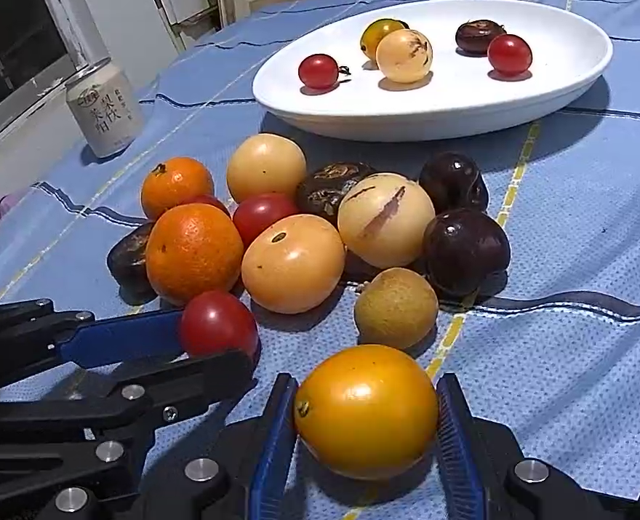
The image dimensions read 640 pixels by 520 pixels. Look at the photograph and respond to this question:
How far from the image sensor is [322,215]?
0.658ft

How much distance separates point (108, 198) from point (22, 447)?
11.33 inches

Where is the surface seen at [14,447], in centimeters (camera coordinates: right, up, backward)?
(-7.3, -4.2, -8.0)

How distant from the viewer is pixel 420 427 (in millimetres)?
103

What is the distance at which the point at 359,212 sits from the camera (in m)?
0.17

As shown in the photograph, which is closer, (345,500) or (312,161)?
(345,500)

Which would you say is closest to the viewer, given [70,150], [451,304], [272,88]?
[451,304]

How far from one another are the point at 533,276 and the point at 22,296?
32.2cm

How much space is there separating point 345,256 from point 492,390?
0.08 metres

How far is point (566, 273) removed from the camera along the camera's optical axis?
0.509 ft

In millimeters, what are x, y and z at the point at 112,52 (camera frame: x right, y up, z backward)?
(-718, 696, -1286)

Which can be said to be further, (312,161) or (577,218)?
(312,161)

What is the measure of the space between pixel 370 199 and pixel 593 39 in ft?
0.75

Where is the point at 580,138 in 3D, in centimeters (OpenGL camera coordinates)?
(14.4, 7.0, -21.4)

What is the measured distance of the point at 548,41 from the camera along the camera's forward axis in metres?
0.29

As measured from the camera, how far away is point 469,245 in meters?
0.15

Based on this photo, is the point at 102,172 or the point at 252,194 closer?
the point at 252,194

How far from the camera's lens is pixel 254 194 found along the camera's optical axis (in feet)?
0.72

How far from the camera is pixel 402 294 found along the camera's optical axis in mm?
147

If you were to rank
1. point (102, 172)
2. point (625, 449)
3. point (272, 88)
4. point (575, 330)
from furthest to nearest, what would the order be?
point (102, 172)
point (272, 88)
point (575, 330)
point (625, 449)

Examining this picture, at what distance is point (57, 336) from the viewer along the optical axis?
0.492 feet

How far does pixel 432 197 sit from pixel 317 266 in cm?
5.9

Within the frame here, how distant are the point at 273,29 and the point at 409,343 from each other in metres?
0.58
